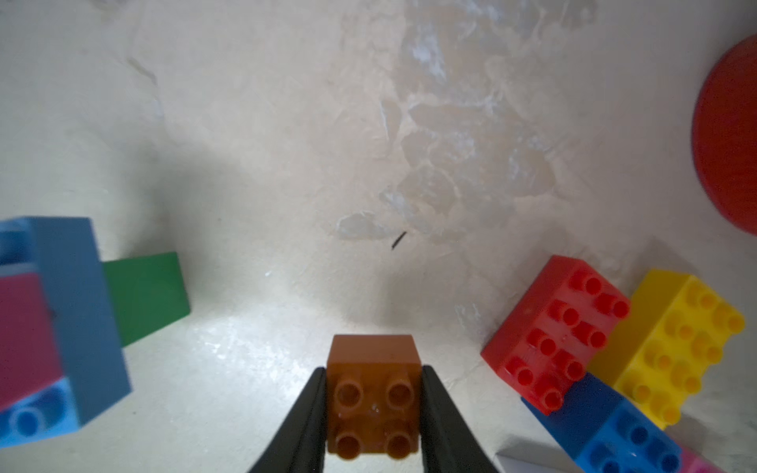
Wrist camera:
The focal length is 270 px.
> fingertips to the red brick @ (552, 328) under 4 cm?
No
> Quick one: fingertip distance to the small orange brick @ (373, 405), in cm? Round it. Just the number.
1
